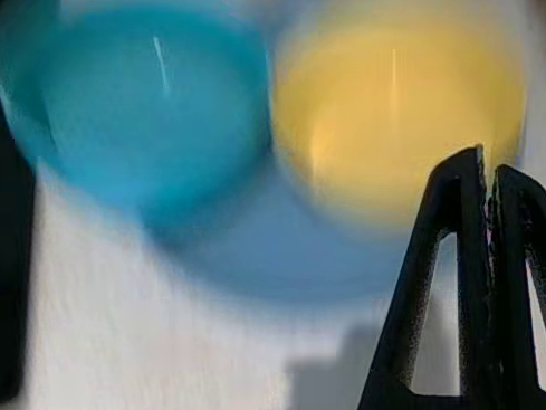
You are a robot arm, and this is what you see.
Question: Has the bowl at (x=399, y=101) got more than 20 cm of space between it and the camera?
Answer: Yes

Question: Let me know the depth of the spot at (x=347, y=238). Answer in centimetres. Answer in a sentence.
Answer: The distance between the camera and the spot at (x=347, y=238) comes out to 34.9 cm.

Question: Calculate the distance from the spot at (x=72, y=104) to the spot at (x=347, y=238). Answer in centimetres. Answer in a sentence.
Answer: As the crow flies, the spot at (x=72, y=104) to the spot at (x=347, y=238) is 14.8 cm.

